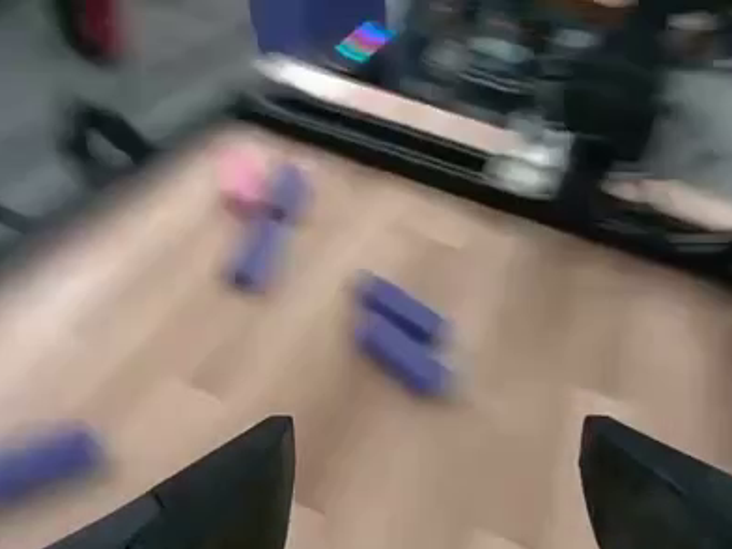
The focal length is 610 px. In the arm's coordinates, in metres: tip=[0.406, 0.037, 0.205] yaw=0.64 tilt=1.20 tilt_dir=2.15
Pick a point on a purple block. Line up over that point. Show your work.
Purple block: pixel (394, 351)
Where the gripper would land: below the picture
Error right in the picture ≈ 0.023 m
Error up in the picture ≈ 0.237 m
Picture right, in the arm's axes = (cos(yaw), sin(yaw)) = (cos(0.64), sin(0.64)) = (0.802, 0.597)
Picture up, in the arm's axes = (-sin(yaw), cos(yaw)) = (-0.597, 0.802)
Move = error right · picture right + error up · picture up = 0.023 · (0.802, 0.597) + 0.237 · (-0.597, 0.802) = (-0.123, 0.204) m
Goal = tip + move = (0.406, 0.037) + (-0.123, 0.204) = (0.283, 0.241) m
Length of the move = √((-0.123)² + 0.204²) = 0.238 m
Lined up before moving (within 0.02 m)? 0.238 ≥ 0.02, so no
